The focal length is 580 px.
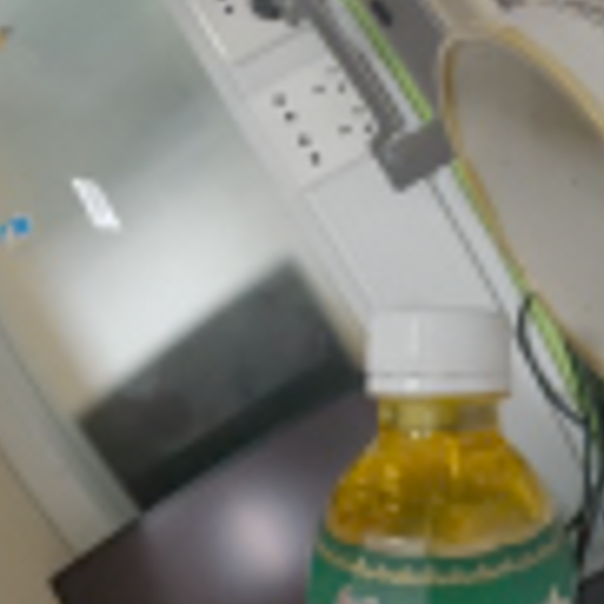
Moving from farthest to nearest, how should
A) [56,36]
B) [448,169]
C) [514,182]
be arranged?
[56,36]
[448,169]
[514,182]

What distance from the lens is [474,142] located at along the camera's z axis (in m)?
0.14

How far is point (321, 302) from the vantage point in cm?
45.2

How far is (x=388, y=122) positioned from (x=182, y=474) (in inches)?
12.39

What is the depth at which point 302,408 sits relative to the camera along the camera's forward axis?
0.46 meters

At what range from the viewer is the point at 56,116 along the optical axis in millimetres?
453

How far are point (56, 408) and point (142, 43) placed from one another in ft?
1.02

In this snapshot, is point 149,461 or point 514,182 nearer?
point 514,182

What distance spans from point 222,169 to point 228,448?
8.71 inches

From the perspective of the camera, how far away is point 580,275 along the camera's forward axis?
136mm

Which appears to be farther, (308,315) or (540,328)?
(308,315)

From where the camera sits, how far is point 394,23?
0.28 meters

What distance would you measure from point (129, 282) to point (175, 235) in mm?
53

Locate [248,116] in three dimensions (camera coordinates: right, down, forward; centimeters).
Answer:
(-4.4, -13.9, 41.6)

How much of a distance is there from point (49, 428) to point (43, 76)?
0.31 metres

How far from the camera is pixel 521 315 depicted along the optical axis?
1.308ft

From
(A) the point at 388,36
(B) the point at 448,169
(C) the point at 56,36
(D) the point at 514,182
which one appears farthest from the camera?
(C) the point at 56,36

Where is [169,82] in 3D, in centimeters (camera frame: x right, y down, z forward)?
(-11.5, -18.3, 44.6)

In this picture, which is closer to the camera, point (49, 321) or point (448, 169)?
point (448, 169)

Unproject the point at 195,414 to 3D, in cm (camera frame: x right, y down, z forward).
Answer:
(-8.8, 8.7, 46.2)

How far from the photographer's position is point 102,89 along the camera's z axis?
1.473 feet

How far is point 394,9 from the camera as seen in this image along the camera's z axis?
0.878 ft
